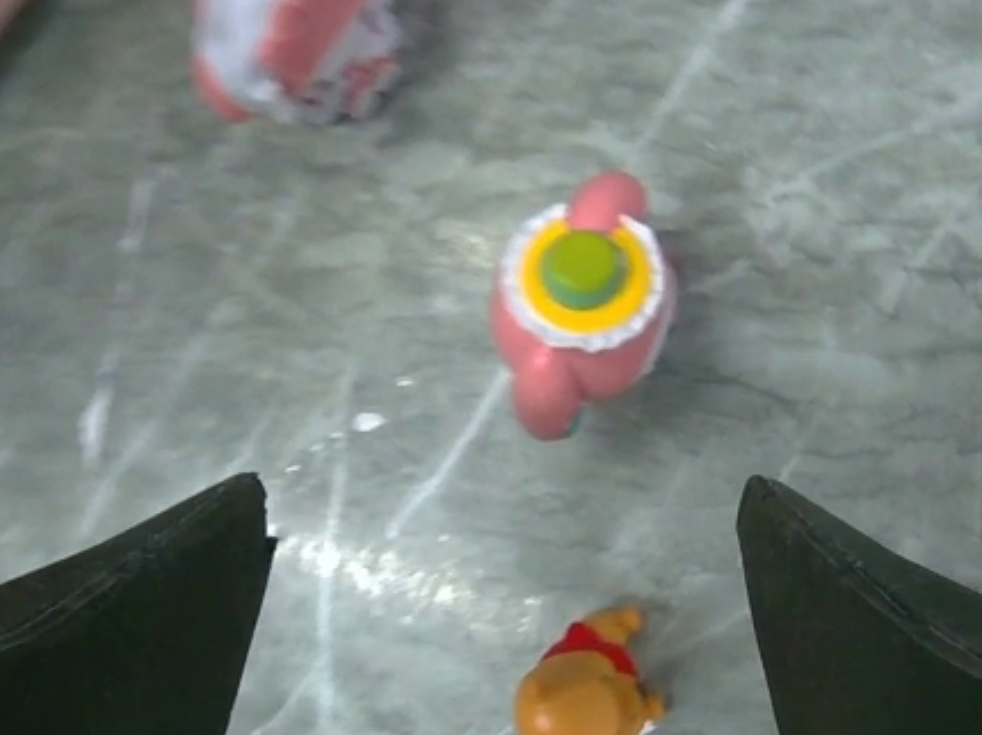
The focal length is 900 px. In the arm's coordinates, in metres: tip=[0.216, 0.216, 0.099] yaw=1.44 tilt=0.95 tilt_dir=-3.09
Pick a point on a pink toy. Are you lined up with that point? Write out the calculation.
Pink toy: pixel (585, 297)
Spot straight below the gripper: (601, 476)
Error right in the picture ≈ 0.008 m
Error up in the picture ≈ 0.038 m
Picture right, in the arm's axes = (cos(yaw), sin(yaw)) = (cos(1.44), sin(1.44)) = (0.130, 0.991)
Picture up, in the arm's axes = (-sin(yaw), cos(yaw)) = (-0.991, 0.130)
Move = error right × picture right + error up × picture up = 0.008 × (0.130, 0.991) + 0.038 × (-0.991, 0.130) = (-0.037, 0.013) m
Target = tip + move = (0.216, 0.216) + (-0.037, 0.013) = (0.179, 0.229) m
Length of the move = √((-0.037)² + 0.013²) = 0.039 m
Lined up (within 0.02 m)? 0.039 ≥ 0.02, so no
